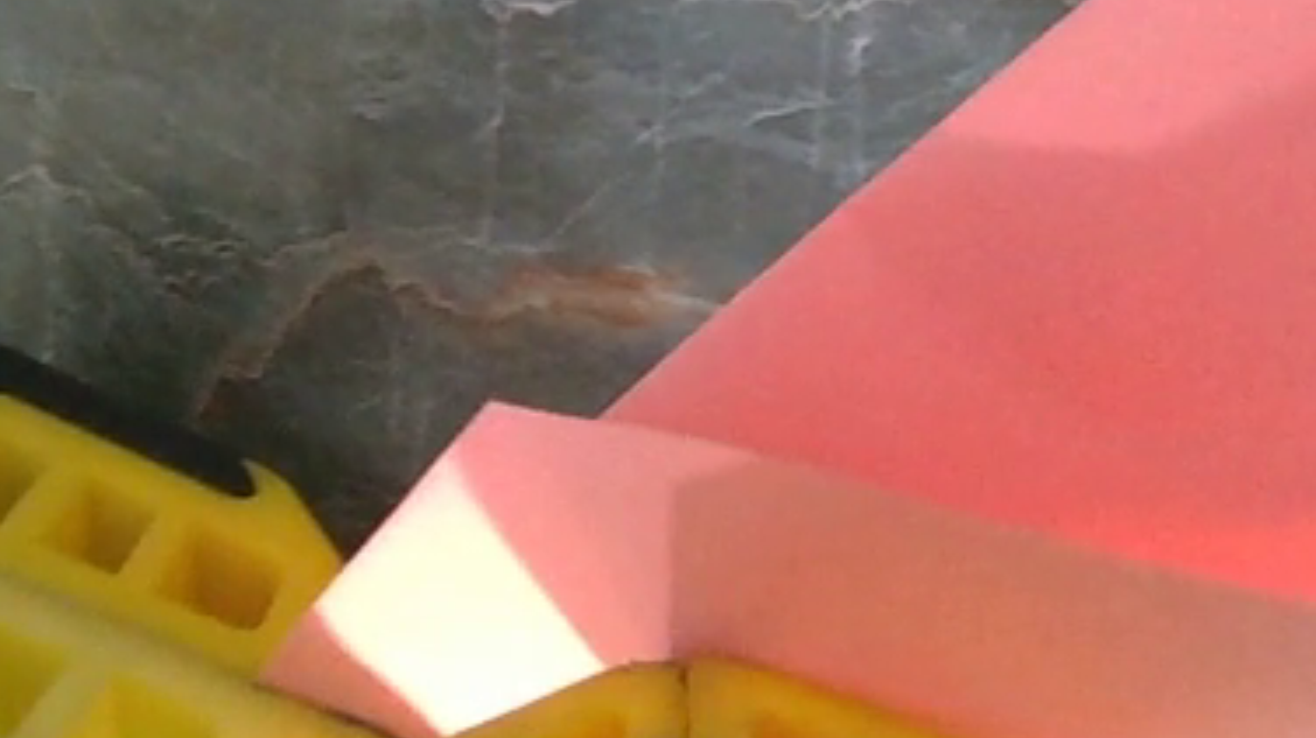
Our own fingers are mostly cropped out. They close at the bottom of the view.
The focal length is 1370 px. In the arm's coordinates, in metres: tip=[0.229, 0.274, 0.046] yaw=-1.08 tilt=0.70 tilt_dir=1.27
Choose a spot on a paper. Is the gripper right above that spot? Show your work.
Paper: pixel (1310, 295)
Where the gripper would land: (875, 621)
Gap right in the picture ≈ 0.036 m
Gap up in the picture ≈ 0.029 m
Picture right, in the arm's axes = (cos(yaw), sin(yaw)) = (cos(-1.08), sin(-1.08)) = (0.471, -0.882)
Picture up, in the arm's axes = (-sin(yaw), cos(yaw)) = (0.882, 0.471)
Move = gap right · picture right + gap up · picture up = 0.036 · (0.471, -0.882) + 0.029 · (0.882, 0.471) = (0.043, -0.018) m
Goal = tip + move = (0.229, 0.274) + (0.043, -0.018) = (0.272, 0.256) m
Length of the move = √(0.043² + (-0.018)²) = 0.047 m
Lined up (within 0.02 m)? 0.047 ≥ 0.02, so no
